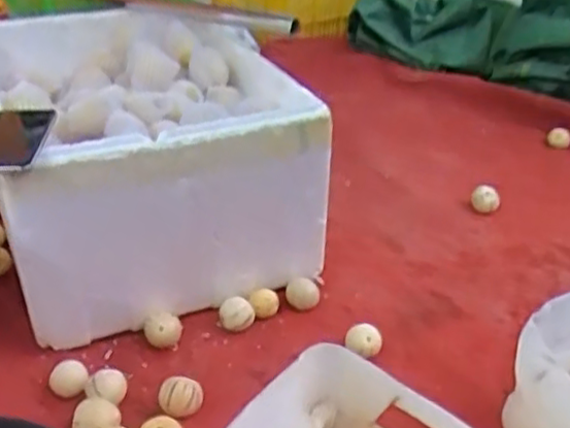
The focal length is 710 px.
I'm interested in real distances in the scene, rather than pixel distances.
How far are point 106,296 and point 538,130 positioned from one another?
1067 millimetres

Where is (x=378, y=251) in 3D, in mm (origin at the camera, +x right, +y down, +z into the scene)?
(161, 64, 1211)

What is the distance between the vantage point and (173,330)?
3.303 feet

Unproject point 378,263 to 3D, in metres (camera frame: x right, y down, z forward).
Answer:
(0.156, 0.082, 1.174)

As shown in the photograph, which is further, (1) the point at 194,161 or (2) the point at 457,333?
(2) the point at 457,333

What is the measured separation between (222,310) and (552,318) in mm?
476

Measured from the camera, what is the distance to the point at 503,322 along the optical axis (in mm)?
1047

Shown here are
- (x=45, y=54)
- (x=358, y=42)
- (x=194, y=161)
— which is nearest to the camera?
(x=194, y=161)

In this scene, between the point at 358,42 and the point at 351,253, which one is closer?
the point at 351,253

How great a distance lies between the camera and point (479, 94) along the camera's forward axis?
5.734ft

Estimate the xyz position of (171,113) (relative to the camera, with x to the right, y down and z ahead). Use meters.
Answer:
(-0.173, -0.153, 1.095)

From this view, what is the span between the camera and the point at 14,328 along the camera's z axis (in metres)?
1.031

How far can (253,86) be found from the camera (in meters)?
1.231

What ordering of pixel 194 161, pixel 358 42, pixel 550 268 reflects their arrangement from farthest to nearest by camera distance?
pixel 358 42 > pixel 550 268 > pixel 194 161

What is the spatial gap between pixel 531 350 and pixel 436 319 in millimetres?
364

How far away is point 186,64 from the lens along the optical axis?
1258 millimetres

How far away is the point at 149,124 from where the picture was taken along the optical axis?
101.7 centimetres

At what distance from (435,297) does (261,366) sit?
0.320 meters

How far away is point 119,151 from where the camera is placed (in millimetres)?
883

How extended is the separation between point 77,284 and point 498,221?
0.739 m

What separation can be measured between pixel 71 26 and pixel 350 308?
774 millimetres

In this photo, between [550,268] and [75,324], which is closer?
[75,324]

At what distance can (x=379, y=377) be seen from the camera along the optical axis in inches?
24.74
